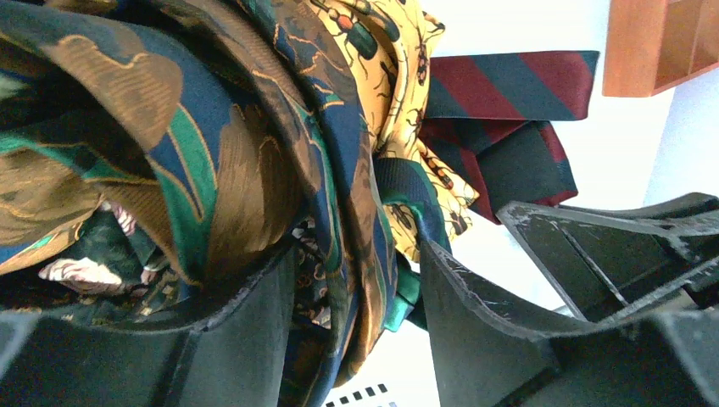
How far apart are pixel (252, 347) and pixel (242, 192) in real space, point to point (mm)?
37 millimetres
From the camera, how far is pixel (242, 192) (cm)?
8.9 centimetres
